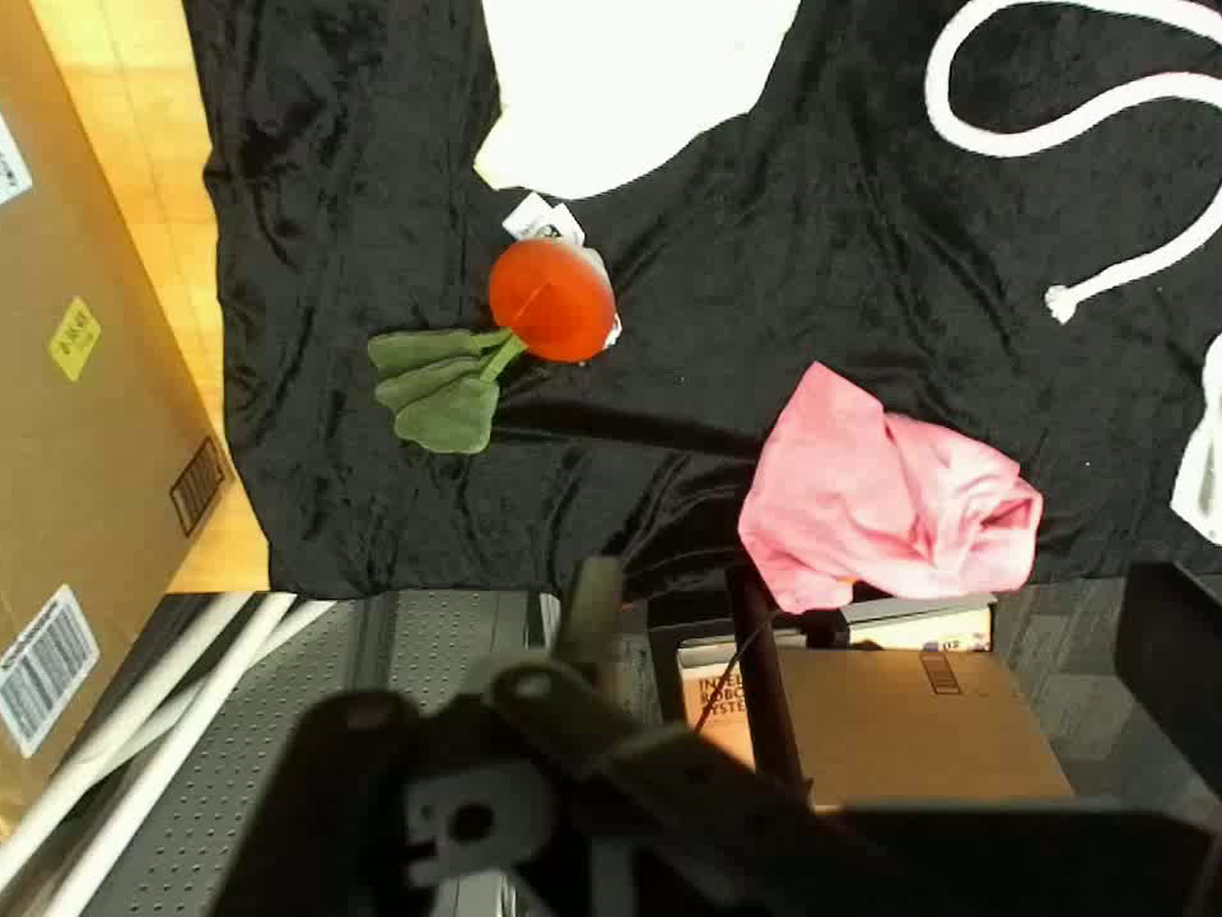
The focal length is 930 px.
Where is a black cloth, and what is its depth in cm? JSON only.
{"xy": [854, 246], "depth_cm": 64.7}
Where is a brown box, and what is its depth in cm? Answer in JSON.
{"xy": [51, 466], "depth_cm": 49.3}
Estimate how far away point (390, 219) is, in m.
0.611
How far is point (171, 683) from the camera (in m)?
1.093
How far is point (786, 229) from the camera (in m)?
0.636
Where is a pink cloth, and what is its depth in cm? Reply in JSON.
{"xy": [889, 504], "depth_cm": 71.5}
